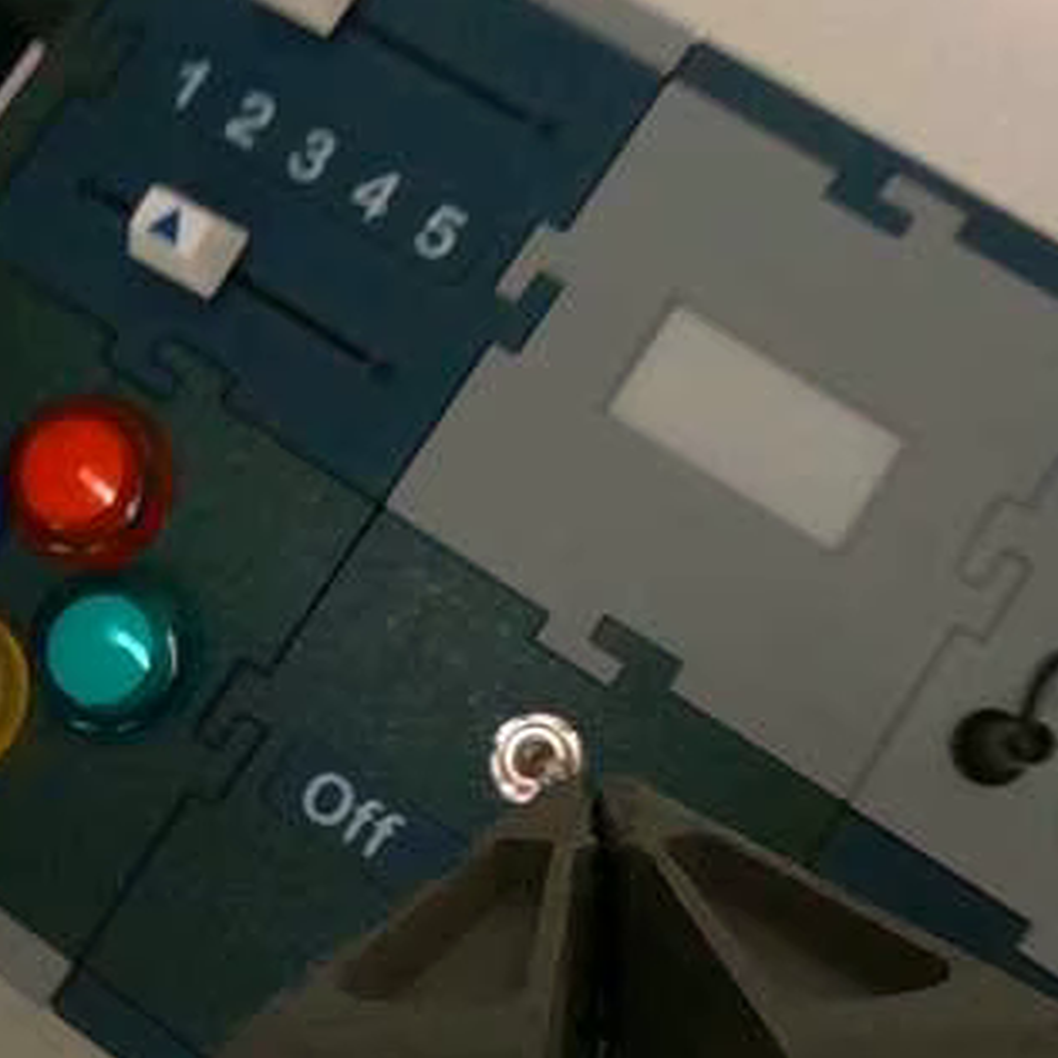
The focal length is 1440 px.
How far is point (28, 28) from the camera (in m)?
0.30
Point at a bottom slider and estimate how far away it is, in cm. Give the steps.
Location: (176, 240)
Edge pixels: (131, 212), (231, 268)
Size in pixels = √((231 − 131)² + (268 − 212)²) = 115 px
True size ≈ 2.0 cm
Depth = focal length × true size ÷ size in pixels = 1440 × 2.0 ÷ 115 = 25.0 cm
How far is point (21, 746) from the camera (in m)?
0.26
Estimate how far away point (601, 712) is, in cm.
25.6
